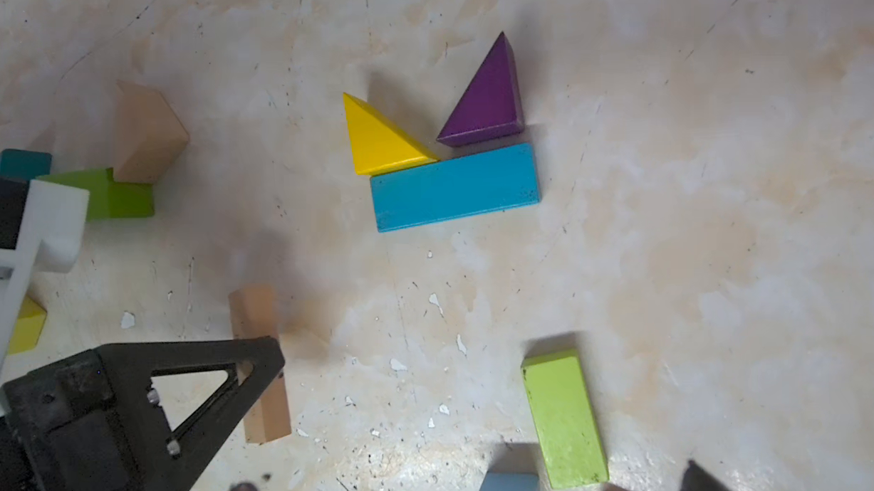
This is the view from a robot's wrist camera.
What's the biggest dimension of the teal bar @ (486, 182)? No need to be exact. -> Approx. 90 mm
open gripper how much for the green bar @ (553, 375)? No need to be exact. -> Approx. 30 mm
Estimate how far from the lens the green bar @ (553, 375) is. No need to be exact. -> Approx. 245 mm
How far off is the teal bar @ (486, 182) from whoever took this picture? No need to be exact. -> Approx. 250 mm
